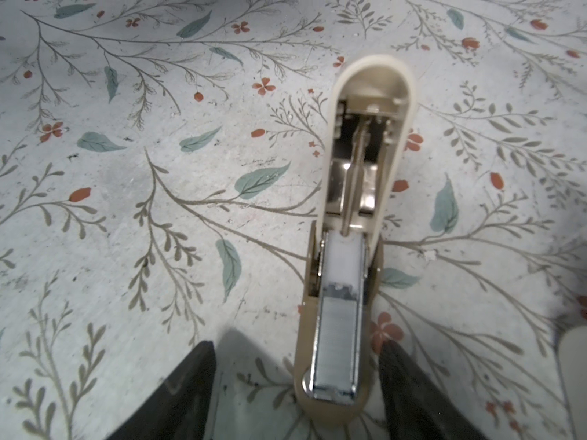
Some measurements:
Question: What's the 3D distance the spot at (61, 420) to the spot at (423, 207)? Answer in a sentence.
Answer: A straight line from the spot at (61, 420) to the spot at (423, 207) would be 6.8 in long.

Question: From this vantage point, how far off is the spot at (447, 190)? Answer in a sentence.
Answer: The spot at (447, 190) lies at roughly 4.9 in from the camera.

Question: How much distance separates the camera from the spot at (423, 207)? Answer in a sentence.
Answer: The depth of the spot at (423, 207) is 4.8 in.

Question: depth from camera for the spot at (117, 315)
Answer in a sentence.
Answer: The range from the camera to the spot at (117, 315) is 4.3 in.

Question: Could you work out the distance between the spot at (175, 224) and the spot at (117, 315)? Answer in a sentence.
Answer: Taking depth into account, the spot at (175, 224) and the spot at (117, 315) are 1.7 in apart.

Question: Give the depth of the spot at (61, 420) relative to the camera. Answer in a sentence.
Answer: The camera depth at the spot at (61, 420) is 3.8 in.

